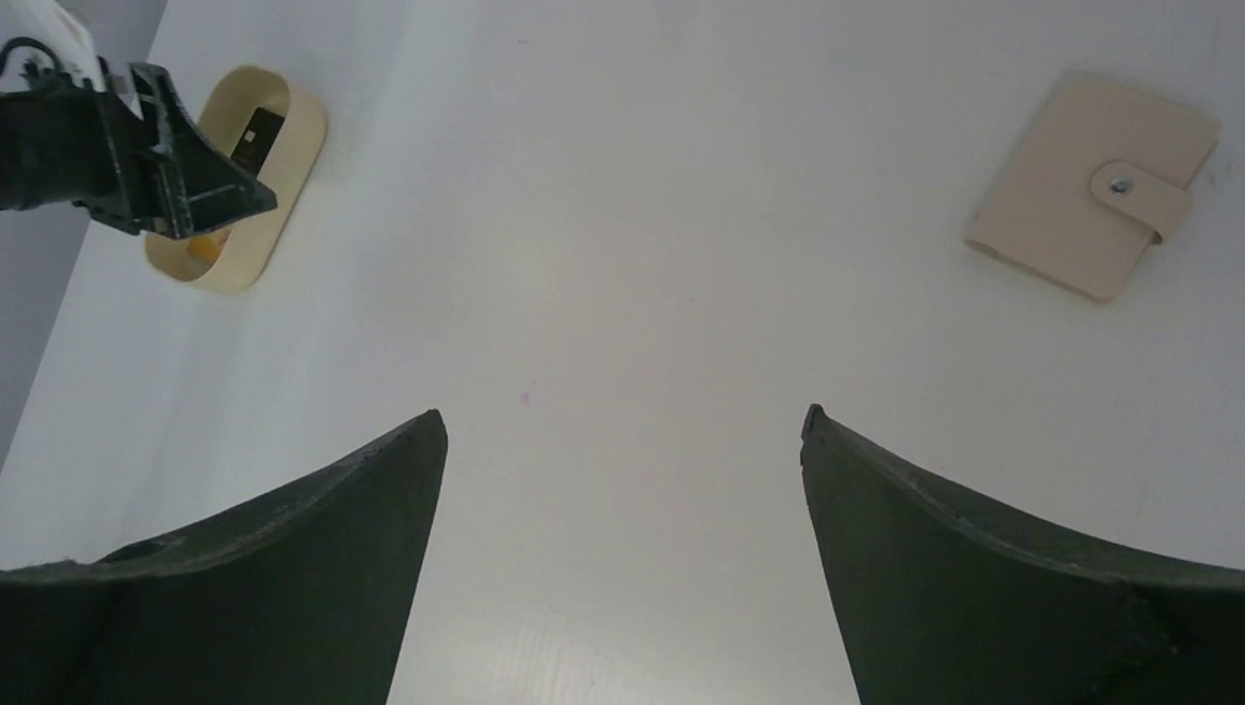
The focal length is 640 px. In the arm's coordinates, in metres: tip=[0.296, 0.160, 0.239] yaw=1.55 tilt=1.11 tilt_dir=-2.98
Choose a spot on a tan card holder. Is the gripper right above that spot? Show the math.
Tan card holder: at (1087, 201)
Spot straight below the gripper: (761, 453)
Offset right in the picture ≈ 0.175 m
Offset up in the picture ≈ 0.128 m
Picture right, in the arm's axes = (cos(yaw), sin(yaw)) = (cos(1.55), sin(1.55)) = (0.021, 1.000)
Picture up, in the arm's axes = (-sin(yaw), cos(yaw)) = (-1.000, 0.021)
Move = offset right · picture right + offset up · picture up = 0.175 · (0.021, 1.000) + 0.128 · (-1.000, 0.021) = (-0.124, 0.178) m
Target = tip + move = (0.296, 0.160) + (-0.124, 0.178) = (0.172, 0.338) m
Distance to move = √((-0.124)² + 0.178²) = 0.217 m
Lined up (within 0.02 m)? 0.217 ≥ 0.02, so no
